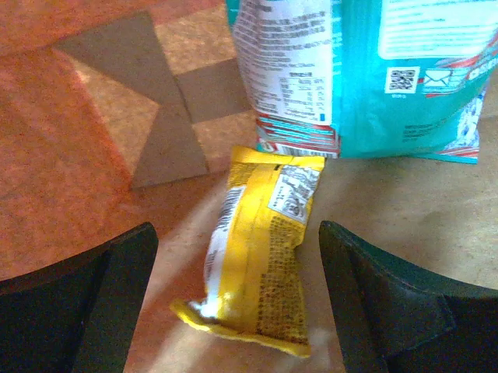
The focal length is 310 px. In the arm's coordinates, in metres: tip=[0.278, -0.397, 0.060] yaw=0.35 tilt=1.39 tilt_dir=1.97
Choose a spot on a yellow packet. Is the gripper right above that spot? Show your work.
Yellow packet: at (261, 256)
Spot straight below the gripper: (243, 235)
Gap right in the picture ~ 0.009 m
Gap up in the picture ~ -0.012 m
Picture right, in the arm's axes = (cos(yaw), sin(yaw)) = (cos(0.35), sin(0.35)) = (0.939, 0.343)
Picture up, in the arm's axes = (-sin(yaw), cos(yaw)) = (-0.343, 0.939)
Move = gap right * picture right + gap up * picture up = 0.009 * (0.939, 0.343) + (-0.012) * (-0.343, 0.939) = (0.013, -0.008) m
New position = tip + move = (0.278, -0.397) + (0.013, -0.008) = (0.291, -0.405) m
Distance to move = sqrt(0.013**2 + (-0.008)**2) = 0.015 m
Lined up (within 0.02 m)? 0.015 < 0.02, so yes
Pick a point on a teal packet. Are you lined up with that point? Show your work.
Teal packet: at (366, 70)
Spot straight below the gripper: (243, 235)
Gap right in the picture ~ 0.070 m
Gap up in the picture ~ 0.054 m
Picture right, in the arm's axes = (cos(yaw), sin(yaw)) = (cos(0.35), sin(0.35)) = (0.939, 0.343)
Picture up, in the arm's axes = (-sin(yaw), cos(yaw)) = (-0.343, 0.939)
Move = gap right * picture right + gap up * picture up = 0.070 * (0.939, 0.343) + 0.054 * (-0.343, 0.939) = (0.047, 0.075) m
New position = tip + move = (0.278, -0.397) + (0.047, 0.075) = (0.325, -0.322) m
Distance to move = sqrt(0.047**2 + 0.075**2) = 0.089 m
Lined up (within 0.02 m)? 0.089 >= 0.02, so no
